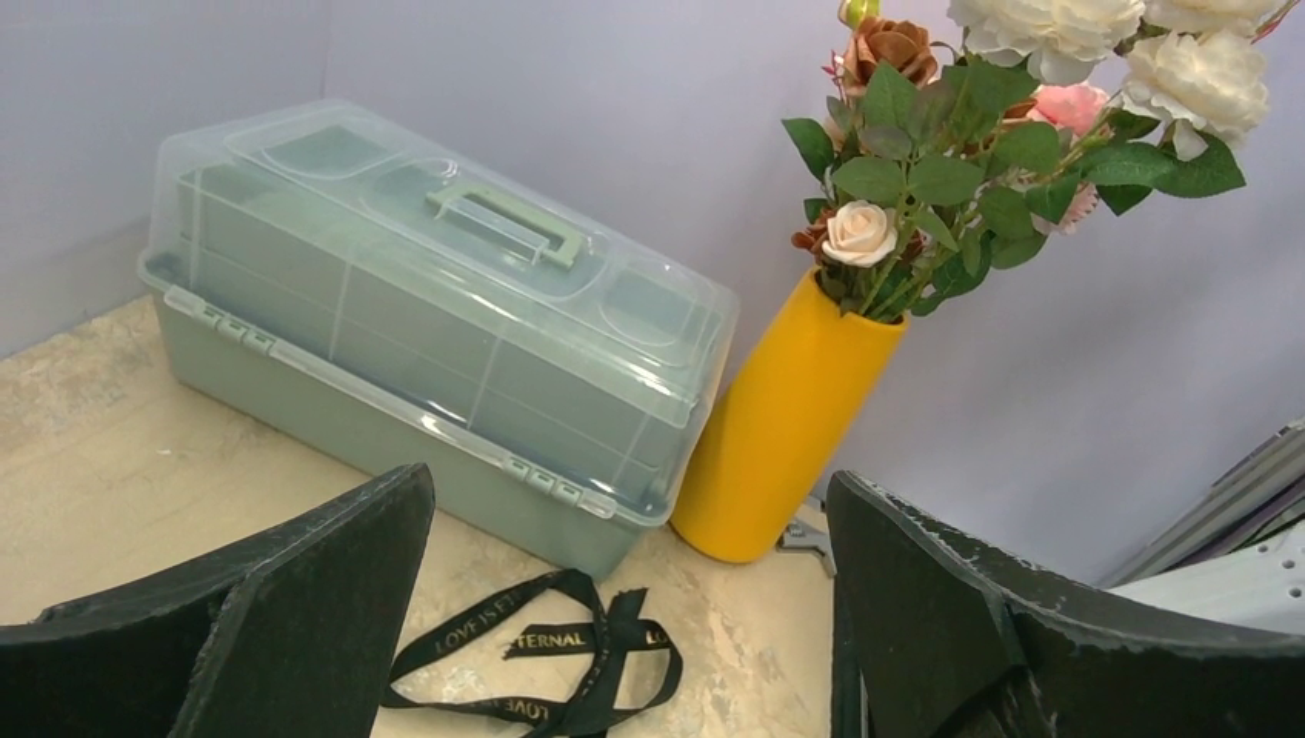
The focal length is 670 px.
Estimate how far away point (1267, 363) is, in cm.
61.8
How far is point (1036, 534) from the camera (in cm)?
76.8
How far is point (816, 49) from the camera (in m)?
0.579
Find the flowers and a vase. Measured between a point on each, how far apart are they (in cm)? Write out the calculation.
Flowers: at (857, 231), depth ≈ 41.3 cm
Vase: at (777, 415), depth ≈ 53.9 cm
Offset in the image plane ≈ 12.6 cm
Depth offset = 53.9 - 41.3 = 12.6 cm
Distance = √(offset in the image plane² + depth offset²) = √(12.6² + 12.6²) = 17.8 cm
